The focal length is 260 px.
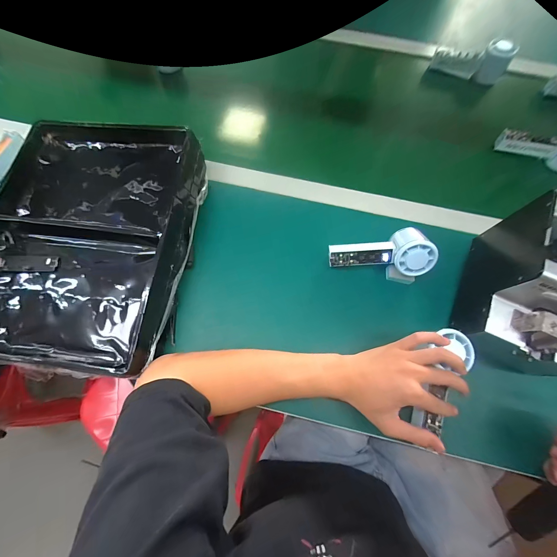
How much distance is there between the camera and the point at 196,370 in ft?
1.025

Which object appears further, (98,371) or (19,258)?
(19,258)

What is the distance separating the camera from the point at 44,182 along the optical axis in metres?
0.443

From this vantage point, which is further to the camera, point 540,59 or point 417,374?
point 540,59

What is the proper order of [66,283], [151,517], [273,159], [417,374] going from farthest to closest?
1. [273,159]
2. [66,283]
3. [417,374]
4. [151,517]

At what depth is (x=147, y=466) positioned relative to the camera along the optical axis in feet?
0.679

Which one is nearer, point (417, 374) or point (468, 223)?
point (417, 374)

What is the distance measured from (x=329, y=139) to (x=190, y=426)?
170.4cm

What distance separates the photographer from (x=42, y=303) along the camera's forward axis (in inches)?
14.23

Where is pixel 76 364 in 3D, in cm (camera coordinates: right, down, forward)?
(-25.2, 10.7, 32.6)

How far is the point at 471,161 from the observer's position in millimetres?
762

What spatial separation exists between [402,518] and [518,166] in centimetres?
74.8

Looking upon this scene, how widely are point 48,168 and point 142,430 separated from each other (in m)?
0.475

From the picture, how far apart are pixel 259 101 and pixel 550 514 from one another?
248.7 centimetres

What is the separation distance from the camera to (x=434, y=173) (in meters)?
0.936

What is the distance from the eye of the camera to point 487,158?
698 millimetres

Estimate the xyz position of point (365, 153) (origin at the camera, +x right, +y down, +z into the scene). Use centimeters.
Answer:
(44.0, -63.5, 132.8)

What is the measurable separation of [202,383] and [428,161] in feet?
3.454

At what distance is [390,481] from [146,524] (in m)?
0.458

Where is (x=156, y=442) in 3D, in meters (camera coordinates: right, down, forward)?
(-0.102, 0.138, 0.220)

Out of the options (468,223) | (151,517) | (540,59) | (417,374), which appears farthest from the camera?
(540,59)

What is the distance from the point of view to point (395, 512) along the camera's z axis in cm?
41.0

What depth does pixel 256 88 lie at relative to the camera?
202.4 cm
